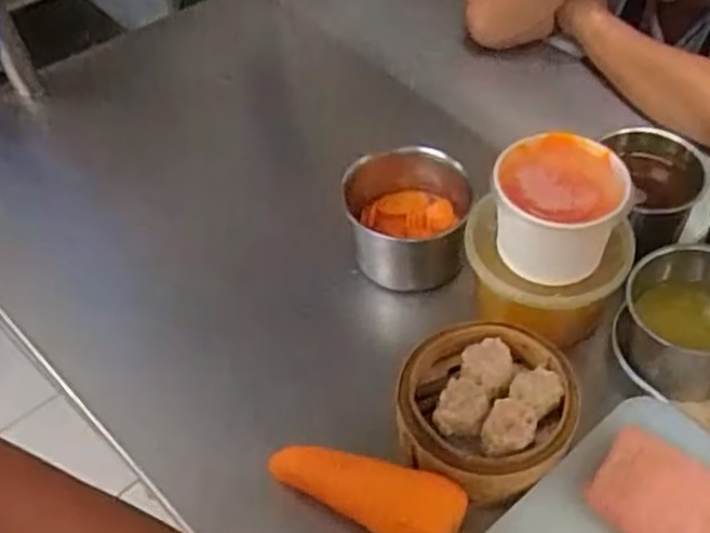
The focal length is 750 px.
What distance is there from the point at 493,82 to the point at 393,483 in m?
0.600

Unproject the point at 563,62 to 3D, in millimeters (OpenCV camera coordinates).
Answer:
(267, -258, 964)

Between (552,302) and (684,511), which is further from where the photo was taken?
(552,302)

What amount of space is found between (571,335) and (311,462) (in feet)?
0.889

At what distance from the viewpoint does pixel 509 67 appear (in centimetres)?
98.5

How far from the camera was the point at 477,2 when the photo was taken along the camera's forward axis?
0.975m

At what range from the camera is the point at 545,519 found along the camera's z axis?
51.9 cm

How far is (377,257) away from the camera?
0.703 m

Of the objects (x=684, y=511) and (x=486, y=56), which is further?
(x=486, y=56)

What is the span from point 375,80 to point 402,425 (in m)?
0.651

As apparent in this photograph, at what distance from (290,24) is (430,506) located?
816 mm

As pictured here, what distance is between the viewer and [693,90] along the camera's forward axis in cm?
87.3

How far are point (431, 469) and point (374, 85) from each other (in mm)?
689

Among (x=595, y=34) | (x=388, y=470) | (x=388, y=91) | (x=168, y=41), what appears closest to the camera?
(x=388, y=470)

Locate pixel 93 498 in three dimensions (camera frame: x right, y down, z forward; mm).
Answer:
(-134, 122, 408)

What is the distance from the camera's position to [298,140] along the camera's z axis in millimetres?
1245

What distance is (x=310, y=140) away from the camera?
4.042ft

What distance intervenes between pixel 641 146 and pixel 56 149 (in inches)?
25.81

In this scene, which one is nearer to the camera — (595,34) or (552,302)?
(552,302)

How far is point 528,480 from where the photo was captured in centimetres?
54.3

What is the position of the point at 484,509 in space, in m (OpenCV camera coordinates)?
(0.102, 0.194, 0.573)

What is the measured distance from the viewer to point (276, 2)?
3.764 ft

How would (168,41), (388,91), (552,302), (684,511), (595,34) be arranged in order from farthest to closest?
1. (168,41)
2. (388,91)
3. (595,34)
4. (552,302)
5. (684,511)
